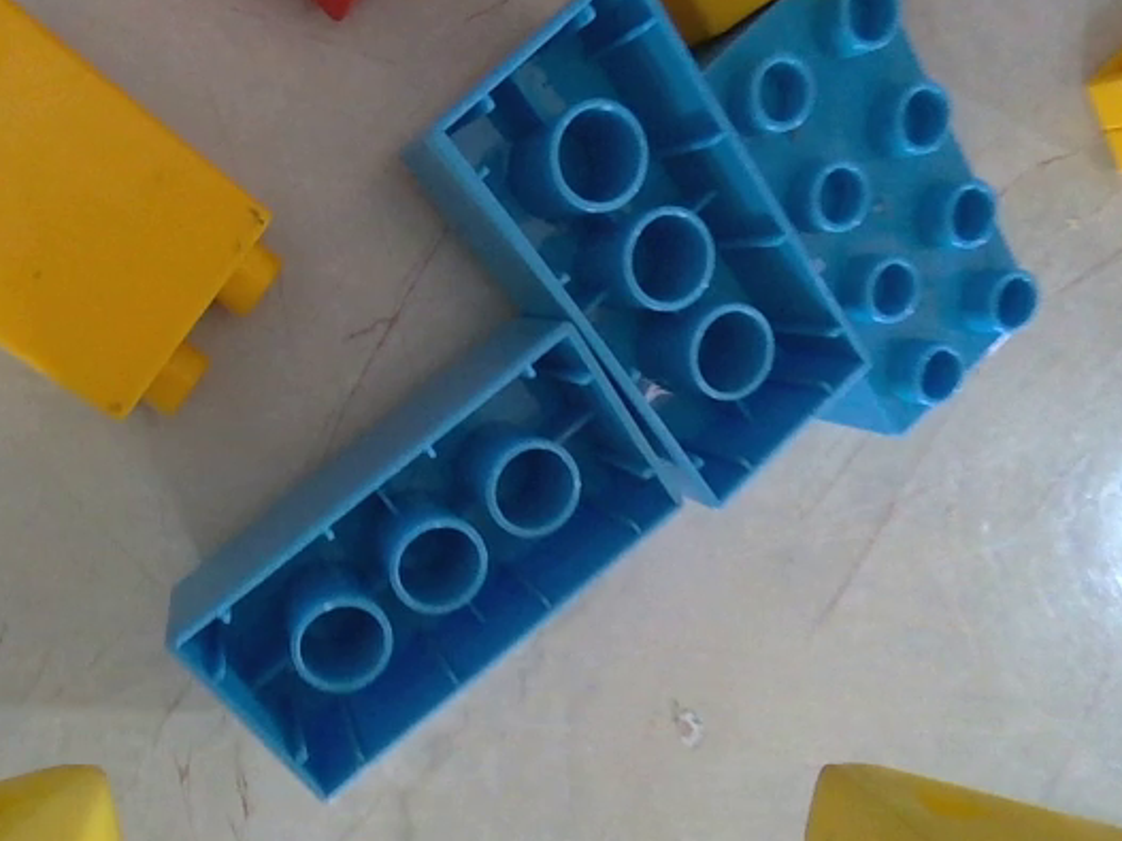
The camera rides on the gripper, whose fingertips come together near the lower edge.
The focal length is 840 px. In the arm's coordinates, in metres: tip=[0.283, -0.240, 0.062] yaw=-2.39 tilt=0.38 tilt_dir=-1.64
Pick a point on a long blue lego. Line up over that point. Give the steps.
Long blue lego: at (399, 571)
Where the gripper would land: (420, 729)
Offset right in the image ~ -0.001 m
Offset up in the image ~ 0.020 m
Image right, in the arm's axes = (cos(yaw), sin(yaw)) = (cos(-2.39), sin(-2.39)) = (-0.731, -0.683)
Image up, in the arm's axes = (-sin(yaw), cos(yaw)) = (0.683, -0.731)
Move = offset right * image right + offset up * image up = -0.001 * (-0.731, -0.683) + 0.020 * (0.683, -0.731) = (0.014, -0.014) m
New position = tip + move = (0.283, -0.240) + (0.014, -0.014) = (0.297, -0.254) m
Length of the move = sqrt(0.014**2 + (-0.014)**2) = 0.01980 m
Lined up before moving (within 0.02 m)? 0.01980 < 0.02, so yes
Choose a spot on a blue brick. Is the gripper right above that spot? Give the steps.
Blue brick: at (592, 171)
Where the gripper would land: (420, 729)
Offset right in the image ~ 0.025 m
Offset up in the image ~ 0.072 m
Image right, in the arm's axes = (cos(yaw), sin(yaw)) = (cos(-2.39), sin(-2.39)) = (-0.731, -0.683)
Image up, in the arm's axes = (-sin(yaw), cos(yaw)) = (0.683, -0.731)
Move = offset right * image right + offset up * image up = 0.025 * (-0.731, -0.683) + 0.072 * (0.683, -0.731) = (0.031, -0.070) m
New position = tip + move = (0.283, -0.240) + (0.031, -0.070) = (0.314, -0.310) m
Length of the move = sqrt(0.031**2 + (-0.070)**2) = 0.077 m
Lined up (within 0.02 m)? 0.077 >= 0.02, so no
